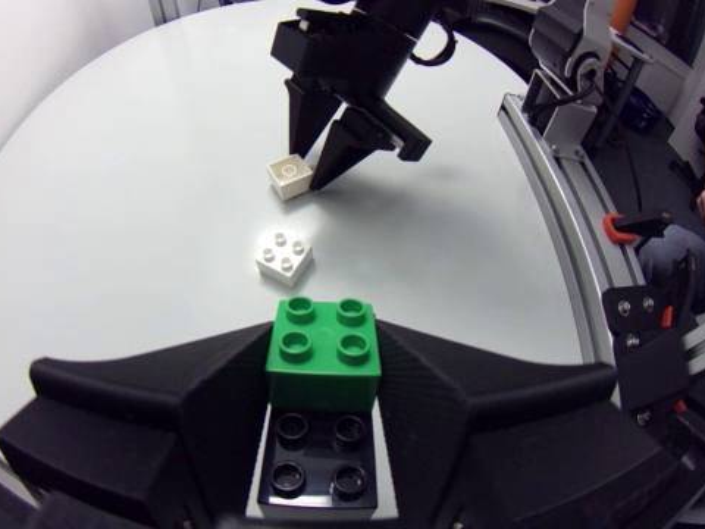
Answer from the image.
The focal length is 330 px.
Question: What's the depth of the spot at 315,460 in this frame in inches? Number only.
Answer: 3.5

Question: What's the depth of the spot at 253,394 in this frame in inches? Number only.
Answer: 3.1

Question: What's the depth of the spot at 347,418 in this frame in inches? Number only.
Answer: 3.8

Question: What's the depth of the spot at 207,146 in this frame in inches? Number only.
Answer: 12.7

